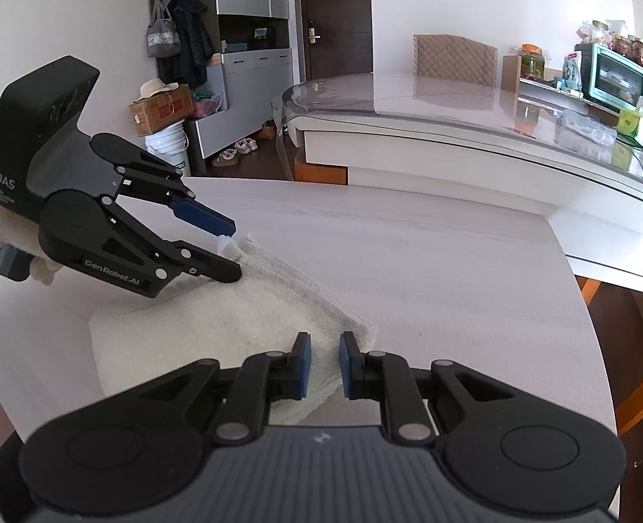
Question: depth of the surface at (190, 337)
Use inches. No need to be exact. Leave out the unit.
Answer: 7

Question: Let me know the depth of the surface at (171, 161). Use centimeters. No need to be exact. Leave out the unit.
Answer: 193

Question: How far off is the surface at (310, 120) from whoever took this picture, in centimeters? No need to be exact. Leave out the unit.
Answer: 32

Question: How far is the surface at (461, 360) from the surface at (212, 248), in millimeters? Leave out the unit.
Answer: 228

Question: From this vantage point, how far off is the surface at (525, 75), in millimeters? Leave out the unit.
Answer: 1088

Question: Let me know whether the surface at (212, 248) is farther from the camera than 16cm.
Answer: Yes.

